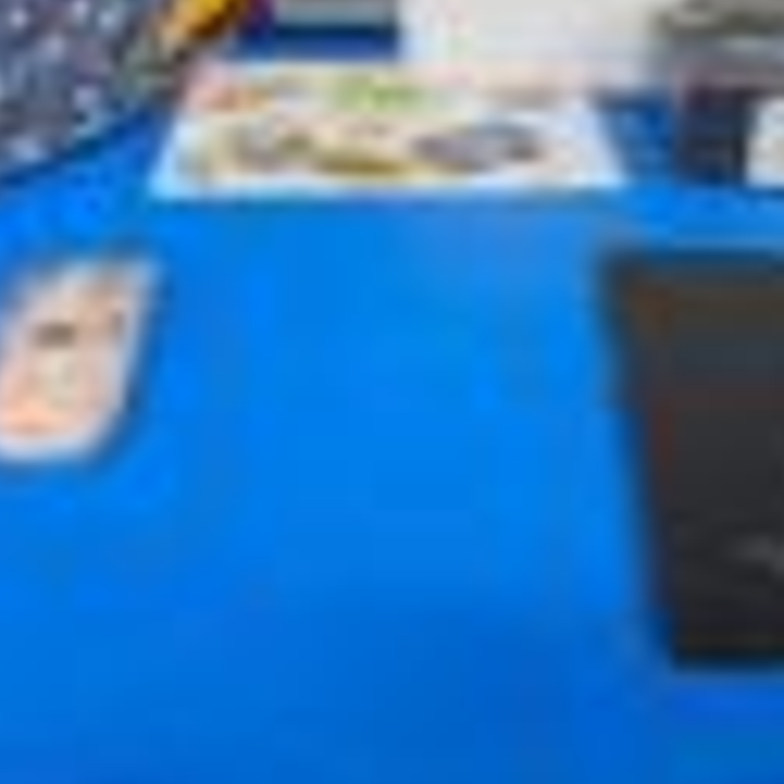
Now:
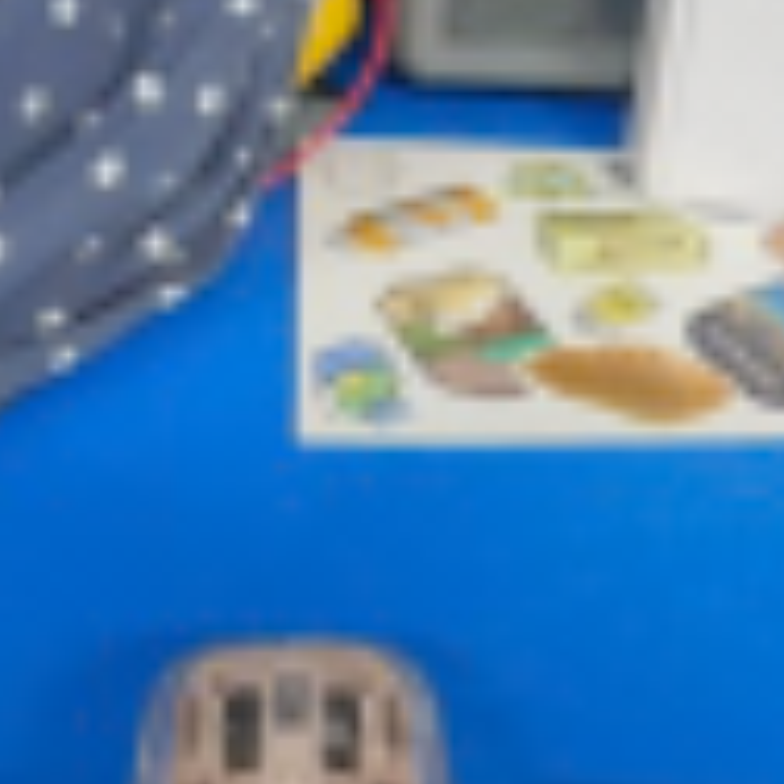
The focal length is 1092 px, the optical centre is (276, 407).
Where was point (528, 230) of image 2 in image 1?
[330, 98]
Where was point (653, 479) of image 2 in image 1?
[353, 207]
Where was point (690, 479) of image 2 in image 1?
[377, 207]
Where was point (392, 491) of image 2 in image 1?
[198, 213]
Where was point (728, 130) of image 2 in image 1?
[457, 32]
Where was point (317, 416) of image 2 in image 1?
[164, 183]
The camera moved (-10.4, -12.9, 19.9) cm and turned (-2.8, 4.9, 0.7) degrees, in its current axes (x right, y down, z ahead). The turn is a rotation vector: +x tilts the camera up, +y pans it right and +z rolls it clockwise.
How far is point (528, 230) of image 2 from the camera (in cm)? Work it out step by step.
Match in image 1: (330, 98)
Lens distortion: too large to triangulate
Depth by eye ≈ 34.7 cm
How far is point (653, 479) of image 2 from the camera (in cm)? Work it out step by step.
Match in image 1: (353, 207)
Lens distortion: too large to triangulate
Depth by eye ≈ 26.9 cm
